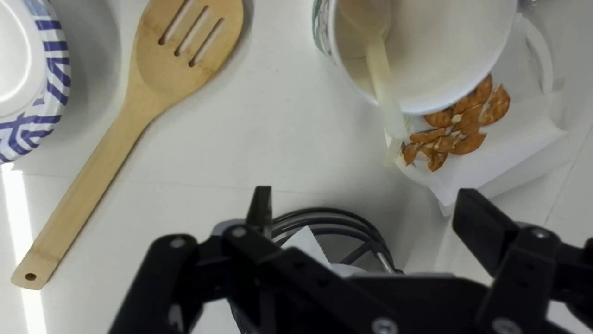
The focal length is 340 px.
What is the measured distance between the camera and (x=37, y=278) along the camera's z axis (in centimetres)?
28.5

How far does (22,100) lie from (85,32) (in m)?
0.063

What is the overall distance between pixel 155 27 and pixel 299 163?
145 mm

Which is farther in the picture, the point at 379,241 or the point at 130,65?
the point at 379,241

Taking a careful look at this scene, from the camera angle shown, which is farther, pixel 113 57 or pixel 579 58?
pixel 579 58

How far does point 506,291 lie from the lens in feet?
0.259

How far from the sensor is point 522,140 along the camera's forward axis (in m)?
0.291

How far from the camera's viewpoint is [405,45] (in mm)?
230

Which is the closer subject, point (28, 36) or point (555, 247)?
point (555, 247)

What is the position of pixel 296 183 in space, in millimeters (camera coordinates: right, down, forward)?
(-2, 13, 297)

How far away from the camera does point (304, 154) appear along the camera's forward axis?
0.288 meters

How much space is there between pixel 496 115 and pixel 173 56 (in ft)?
0.840

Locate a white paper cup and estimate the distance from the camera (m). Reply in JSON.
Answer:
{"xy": [444, 60], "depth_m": 0.187}

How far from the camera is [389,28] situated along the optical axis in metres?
0.248

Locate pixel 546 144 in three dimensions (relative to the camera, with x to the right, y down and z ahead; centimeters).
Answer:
(21.1, -2.1, 28.9)

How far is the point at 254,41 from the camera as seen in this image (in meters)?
0.246

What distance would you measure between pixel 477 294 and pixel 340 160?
0.699ft

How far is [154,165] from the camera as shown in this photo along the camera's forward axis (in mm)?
269
